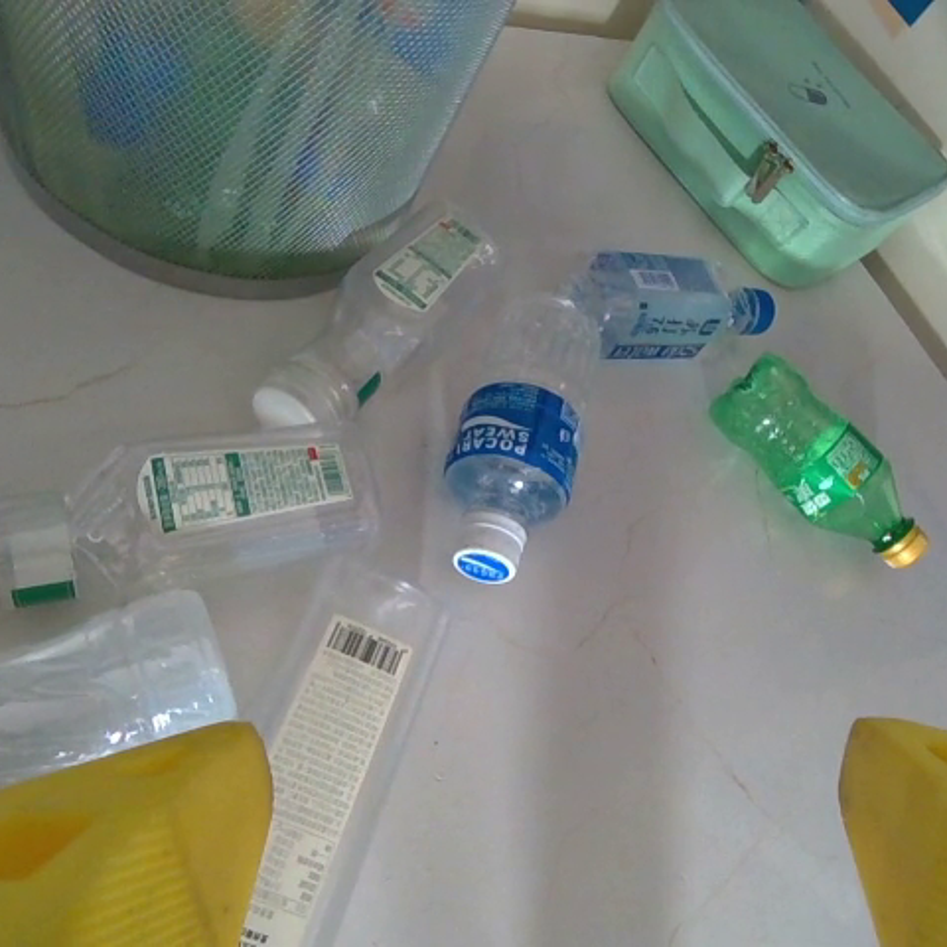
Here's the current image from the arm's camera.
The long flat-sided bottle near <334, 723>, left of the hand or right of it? left
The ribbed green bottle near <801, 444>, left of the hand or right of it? right
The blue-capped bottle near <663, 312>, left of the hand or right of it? right
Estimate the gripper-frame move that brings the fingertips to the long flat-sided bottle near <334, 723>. 7.4 cm to the left, 12.2 cm down, 13.4 cm forward
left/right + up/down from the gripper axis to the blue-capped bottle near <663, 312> 6.9 cm to the right, 4.4 cm down
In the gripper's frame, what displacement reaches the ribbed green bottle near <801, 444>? 15.9 cm to the right, 12.3 cm down, 37.8 cm forward
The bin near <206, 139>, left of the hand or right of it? left
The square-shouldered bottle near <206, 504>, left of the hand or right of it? left
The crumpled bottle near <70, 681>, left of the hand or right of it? left
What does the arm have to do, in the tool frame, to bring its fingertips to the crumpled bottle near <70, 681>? 15.1 cm to the left, 9.2 cm down, 11.9 cm forward
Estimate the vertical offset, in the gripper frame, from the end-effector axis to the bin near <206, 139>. 5.9 cm up
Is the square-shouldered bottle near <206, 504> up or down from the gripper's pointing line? down
